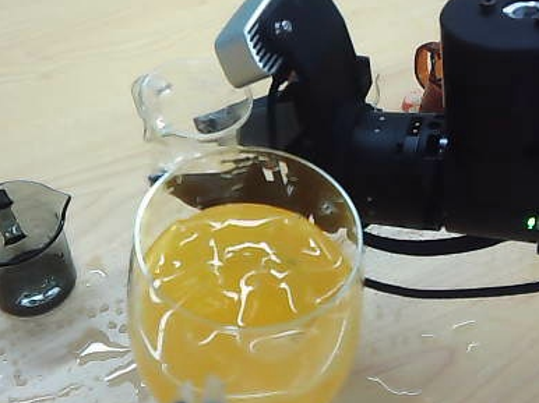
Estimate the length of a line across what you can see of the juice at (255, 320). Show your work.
Actual size ≈ 7.0 cm
Opposite edges: (148, 270), (350, 365)
Size in pixels = sqrt((350 - 148)^2 + (365 - 270)^2) = 223 px
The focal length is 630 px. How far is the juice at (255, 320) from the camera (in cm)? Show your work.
Distance from the camera = focal length * actual size / size in pixels = 630 * 7.0 / 223 = 19.8 cm
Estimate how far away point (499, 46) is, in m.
0.218
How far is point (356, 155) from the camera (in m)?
0.287
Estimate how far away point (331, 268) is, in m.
0.207
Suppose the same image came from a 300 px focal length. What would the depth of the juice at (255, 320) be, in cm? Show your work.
Distance from the camera = focal length * actual size / size in pixels = 300 * 7.0 / 223 = 9.4 cm
